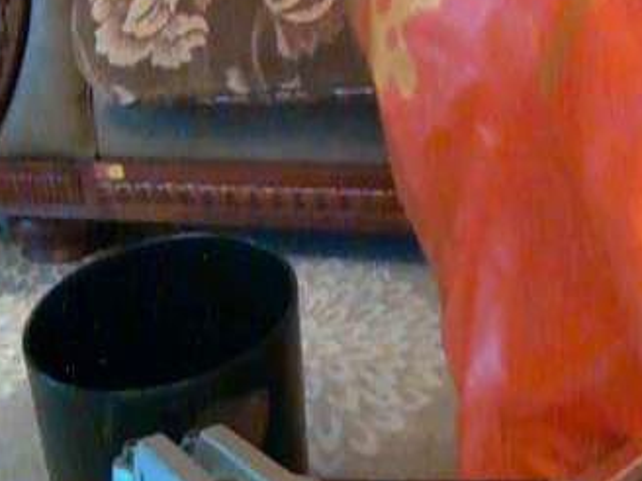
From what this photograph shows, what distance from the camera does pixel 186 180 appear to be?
3.706 feet

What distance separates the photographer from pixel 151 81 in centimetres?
99.9

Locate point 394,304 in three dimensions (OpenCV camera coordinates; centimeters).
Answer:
(12.6, 7.9, 106.0)

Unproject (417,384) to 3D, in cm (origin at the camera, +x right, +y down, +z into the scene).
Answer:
(14.0, 15.2, 90.0)

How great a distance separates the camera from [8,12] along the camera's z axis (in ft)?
3.615

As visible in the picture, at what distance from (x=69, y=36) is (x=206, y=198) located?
303 millimetres

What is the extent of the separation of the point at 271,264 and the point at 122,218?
638 mm

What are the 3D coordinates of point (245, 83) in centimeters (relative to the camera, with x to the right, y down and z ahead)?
(-11.0, -17.9, 96.4)

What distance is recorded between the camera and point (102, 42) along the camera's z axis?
999mm

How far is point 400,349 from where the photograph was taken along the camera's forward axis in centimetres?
96.4

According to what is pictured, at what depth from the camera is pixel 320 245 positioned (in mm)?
1236

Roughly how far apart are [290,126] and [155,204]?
0.277m

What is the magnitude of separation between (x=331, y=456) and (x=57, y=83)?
69.4cm

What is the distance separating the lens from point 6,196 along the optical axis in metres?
1.208

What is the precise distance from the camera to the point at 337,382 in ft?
3.022

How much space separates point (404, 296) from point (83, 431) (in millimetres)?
680

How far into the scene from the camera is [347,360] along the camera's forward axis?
96.2 cm

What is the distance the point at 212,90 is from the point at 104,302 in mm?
422
